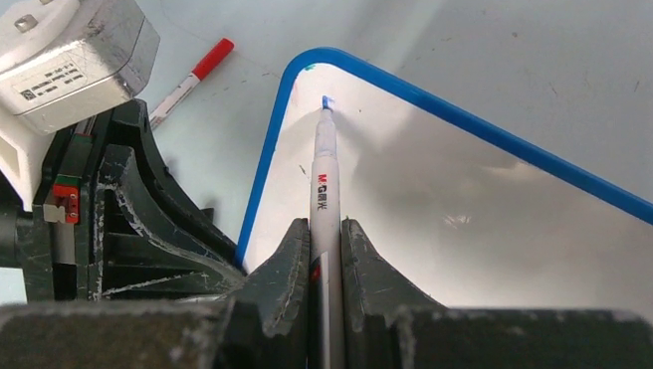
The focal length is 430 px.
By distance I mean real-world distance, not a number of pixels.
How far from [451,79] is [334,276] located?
286 mm

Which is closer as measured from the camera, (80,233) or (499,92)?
(80,233)

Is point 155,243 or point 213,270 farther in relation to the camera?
point 213,270

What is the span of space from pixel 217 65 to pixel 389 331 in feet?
1.192

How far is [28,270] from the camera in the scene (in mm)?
169

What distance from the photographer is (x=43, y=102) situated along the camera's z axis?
0.422 ft

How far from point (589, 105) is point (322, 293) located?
33.1 cm

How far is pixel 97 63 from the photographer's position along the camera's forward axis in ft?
0.402

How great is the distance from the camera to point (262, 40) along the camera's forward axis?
0.374m

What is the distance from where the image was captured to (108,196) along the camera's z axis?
0.166 meters

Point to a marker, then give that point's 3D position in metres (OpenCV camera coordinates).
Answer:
(326, 178), at (0.000, -0.002, 0.145)

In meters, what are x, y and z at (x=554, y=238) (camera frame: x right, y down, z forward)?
(0.092, 0.022, 0.171)

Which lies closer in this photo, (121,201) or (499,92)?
(121,201)

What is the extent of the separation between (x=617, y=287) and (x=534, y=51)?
25.1cm

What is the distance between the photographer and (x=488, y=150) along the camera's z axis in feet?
0.543

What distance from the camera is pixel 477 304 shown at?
0.655 feet

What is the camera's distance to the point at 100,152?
0.168 m

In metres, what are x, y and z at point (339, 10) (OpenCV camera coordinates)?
(0.012, -0.155, 0.379)
